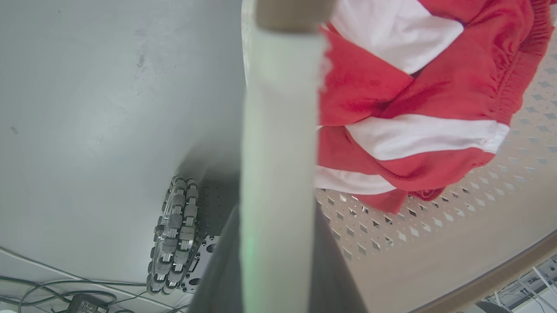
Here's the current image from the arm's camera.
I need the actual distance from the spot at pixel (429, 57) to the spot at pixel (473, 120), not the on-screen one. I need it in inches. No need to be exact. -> 2
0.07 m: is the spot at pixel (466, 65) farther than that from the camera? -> yes
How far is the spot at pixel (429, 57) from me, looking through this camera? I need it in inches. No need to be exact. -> 6
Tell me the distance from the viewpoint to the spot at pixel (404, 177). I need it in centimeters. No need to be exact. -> 18
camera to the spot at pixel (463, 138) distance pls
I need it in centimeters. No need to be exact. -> 17
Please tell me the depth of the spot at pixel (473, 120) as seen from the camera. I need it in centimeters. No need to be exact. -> 16
